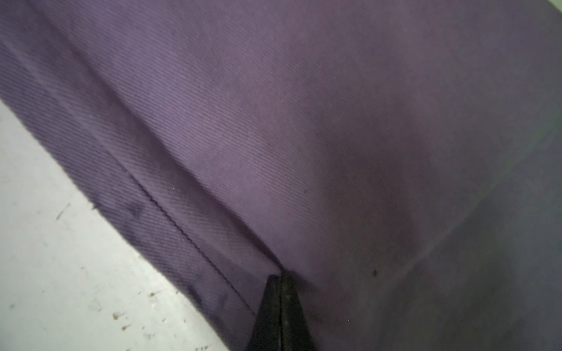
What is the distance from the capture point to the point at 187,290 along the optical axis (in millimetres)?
93

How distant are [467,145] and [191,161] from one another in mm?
144

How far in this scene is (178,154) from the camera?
0.269ft

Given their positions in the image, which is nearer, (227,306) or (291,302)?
(291,302)

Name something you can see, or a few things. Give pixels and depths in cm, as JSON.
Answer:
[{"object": "trousers", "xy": [304, 122], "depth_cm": 9.1}]

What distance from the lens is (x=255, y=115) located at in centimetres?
8.5

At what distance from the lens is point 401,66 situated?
0.098 m

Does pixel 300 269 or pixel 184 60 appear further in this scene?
pixel 300 269

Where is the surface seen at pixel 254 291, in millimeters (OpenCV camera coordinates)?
(-12, 55, 100)

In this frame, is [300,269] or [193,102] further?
[300,269]

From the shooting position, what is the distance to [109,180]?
0.265 ft

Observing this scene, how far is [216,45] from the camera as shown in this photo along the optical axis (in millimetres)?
78

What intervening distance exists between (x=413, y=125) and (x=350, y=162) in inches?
1.53

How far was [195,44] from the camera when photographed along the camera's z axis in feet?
0.250

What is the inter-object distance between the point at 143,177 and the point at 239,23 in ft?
0.230

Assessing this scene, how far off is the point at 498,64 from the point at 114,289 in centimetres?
21.7

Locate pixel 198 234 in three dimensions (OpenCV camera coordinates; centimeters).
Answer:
(-3.7, 2.6, 9.0)

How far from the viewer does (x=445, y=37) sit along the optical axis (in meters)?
0.099
